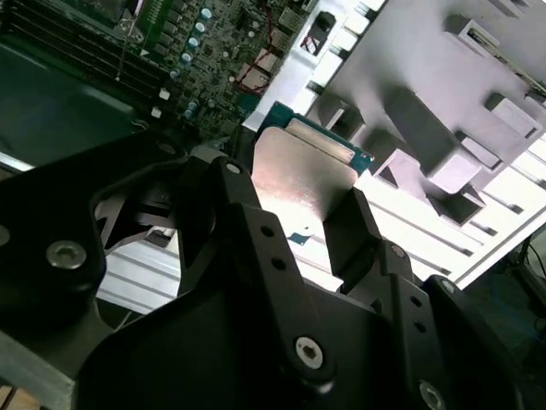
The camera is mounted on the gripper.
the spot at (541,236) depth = 134.0 cm.
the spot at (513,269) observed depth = 115.7 cm.
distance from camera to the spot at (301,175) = 14.4 cm.
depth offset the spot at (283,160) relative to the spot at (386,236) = -32.5 cm.
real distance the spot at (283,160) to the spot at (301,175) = 1.0 cm.
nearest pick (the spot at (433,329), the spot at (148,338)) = The spot at (148,338).
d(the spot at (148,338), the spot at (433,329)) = 6.6 cm.
